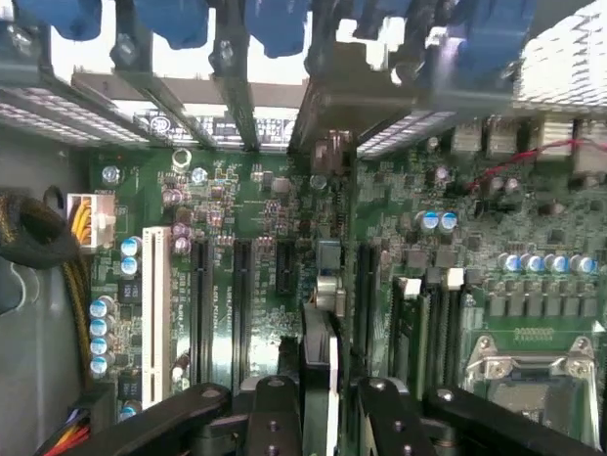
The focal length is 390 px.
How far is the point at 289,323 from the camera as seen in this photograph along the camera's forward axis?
0.640 feet

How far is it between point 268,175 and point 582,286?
178 millimetres

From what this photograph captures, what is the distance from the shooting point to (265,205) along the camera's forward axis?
0.628ft

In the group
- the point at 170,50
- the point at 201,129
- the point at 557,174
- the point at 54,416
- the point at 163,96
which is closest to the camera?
the point at 170,50

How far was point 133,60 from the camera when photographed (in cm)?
8.0

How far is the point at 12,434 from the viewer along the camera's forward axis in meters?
0.14

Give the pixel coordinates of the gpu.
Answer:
(320, 362)

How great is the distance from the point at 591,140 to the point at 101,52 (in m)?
0.20

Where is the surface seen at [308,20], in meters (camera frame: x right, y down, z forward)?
(0.001, -0.040, 0.075)

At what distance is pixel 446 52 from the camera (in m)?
0.08

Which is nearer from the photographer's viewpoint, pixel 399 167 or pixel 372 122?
pixel 372 122

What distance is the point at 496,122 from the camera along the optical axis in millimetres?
181

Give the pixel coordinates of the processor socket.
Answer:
[522, 371]

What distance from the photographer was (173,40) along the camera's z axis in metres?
0.07

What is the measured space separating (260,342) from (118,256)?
0.267 ft

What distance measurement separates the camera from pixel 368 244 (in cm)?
19.6

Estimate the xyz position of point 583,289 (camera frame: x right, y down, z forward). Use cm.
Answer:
(15.1, 3.3, 20.6)

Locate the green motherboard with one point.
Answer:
[252,239]

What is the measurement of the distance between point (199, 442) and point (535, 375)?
0.629 feet

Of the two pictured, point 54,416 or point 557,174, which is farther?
point 557,174
